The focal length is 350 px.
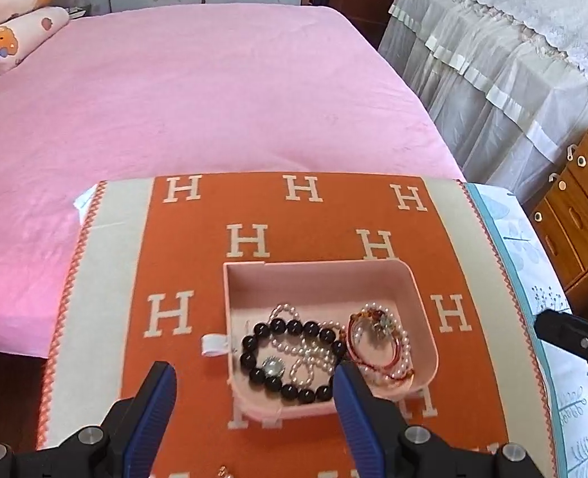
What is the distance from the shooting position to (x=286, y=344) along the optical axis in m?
0.302

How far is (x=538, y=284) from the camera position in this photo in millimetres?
403

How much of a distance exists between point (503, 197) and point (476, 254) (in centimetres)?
17.9

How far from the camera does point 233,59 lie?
0.978m

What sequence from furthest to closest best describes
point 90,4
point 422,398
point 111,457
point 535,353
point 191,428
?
point 90,4 → point 535,353 → point 422,398 → point 191,428 → point 111,457

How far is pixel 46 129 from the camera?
0.685 metres

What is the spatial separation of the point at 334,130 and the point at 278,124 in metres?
0.127

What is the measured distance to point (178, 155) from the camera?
64.6 centimetres

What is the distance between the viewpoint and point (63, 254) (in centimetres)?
48.0

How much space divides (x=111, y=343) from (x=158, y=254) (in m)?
0.109

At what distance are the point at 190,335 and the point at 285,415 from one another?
11.5cm

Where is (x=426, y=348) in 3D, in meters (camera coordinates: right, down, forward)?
(0.121, 0.094, 0.284)

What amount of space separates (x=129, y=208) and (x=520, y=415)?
0.512m

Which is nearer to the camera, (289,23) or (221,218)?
(221,218)

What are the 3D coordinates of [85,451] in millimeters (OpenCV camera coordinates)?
(-47, 49, 58)

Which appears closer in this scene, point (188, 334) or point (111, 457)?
point (111, 457)

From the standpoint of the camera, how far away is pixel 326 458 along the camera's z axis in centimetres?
24.4

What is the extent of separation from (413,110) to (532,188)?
0.691m

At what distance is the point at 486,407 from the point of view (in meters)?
0.285

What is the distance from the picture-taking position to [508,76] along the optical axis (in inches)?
40.89

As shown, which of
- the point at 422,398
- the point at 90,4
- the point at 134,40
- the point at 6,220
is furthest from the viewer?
the point at 90,4

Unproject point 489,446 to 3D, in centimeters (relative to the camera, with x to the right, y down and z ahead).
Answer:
(20.2, 19.6, 25.8)

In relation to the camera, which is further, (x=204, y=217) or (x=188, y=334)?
(x=204, y=217)
